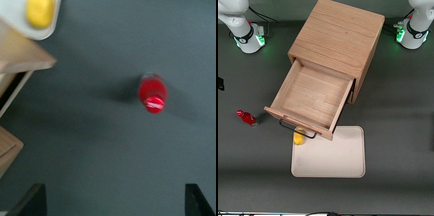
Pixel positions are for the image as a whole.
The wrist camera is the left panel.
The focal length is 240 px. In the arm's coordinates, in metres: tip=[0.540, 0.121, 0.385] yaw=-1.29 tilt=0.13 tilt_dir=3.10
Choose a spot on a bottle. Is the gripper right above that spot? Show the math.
Bottle: at (152, 92)
Going straight down, the gripper lands at: (131, 86)
Error right in the image ≈ 0.039 m
Error up in the image ≈ 0.016 m (measured parallel to the ground, though from here the point appears below the landing spot)
Image right, in the arm's axes = (cos(yaw), sin(yaw)) = (cos(-1.29), sin(-1.29)) = (0.277, -0.961)
Image up, in the arm's axes = (-sin(yaw), cos(yaw)) = (0.961, 0.277)
Move = error right · image right + error up · image up = 0.039 · (0.277, -0.961) + 0.016 · (0.961, 0.277) = (0.026, -0.033) m
Goal = tip + move = (0.540, 0.121) + (0.026, -0.033) = (0.566, 0.088) m
Length of the move = √(0.026² + (-0.033)²) = 0.042 m
Lined up (within 0.02 m)? 0.042 ≥ 0.02, so no
